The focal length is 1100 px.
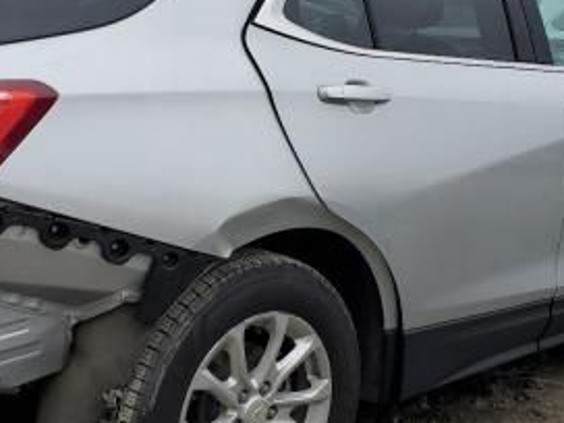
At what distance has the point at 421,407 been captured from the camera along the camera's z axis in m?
3.89

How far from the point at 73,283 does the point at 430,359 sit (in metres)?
1.25

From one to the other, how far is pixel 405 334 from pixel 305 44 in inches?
34.4

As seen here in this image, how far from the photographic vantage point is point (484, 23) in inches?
132

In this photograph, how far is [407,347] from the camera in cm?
310

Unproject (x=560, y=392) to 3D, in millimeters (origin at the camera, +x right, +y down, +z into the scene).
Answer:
(1045, 680, 4136)

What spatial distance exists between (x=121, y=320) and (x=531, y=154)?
1.49 meters

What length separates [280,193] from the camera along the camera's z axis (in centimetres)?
261

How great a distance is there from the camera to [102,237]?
2353 millimetres

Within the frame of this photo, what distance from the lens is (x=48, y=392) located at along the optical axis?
2.45 m

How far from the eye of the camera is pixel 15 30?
2328 millimetres

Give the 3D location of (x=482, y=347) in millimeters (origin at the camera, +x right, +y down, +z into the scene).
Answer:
(611, 414, 3366)

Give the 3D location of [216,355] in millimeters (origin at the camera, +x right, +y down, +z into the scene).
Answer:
(-156, 344, 2634)

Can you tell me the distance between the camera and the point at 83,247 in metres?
2.34

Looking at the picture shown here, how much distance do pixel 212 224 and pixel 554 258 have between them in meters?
1.49

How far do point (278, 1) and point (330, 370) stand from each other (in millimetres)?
953

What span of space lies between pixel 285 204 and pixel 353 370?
21.8 inches

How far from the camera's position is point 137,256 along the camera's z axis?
2.41 meters
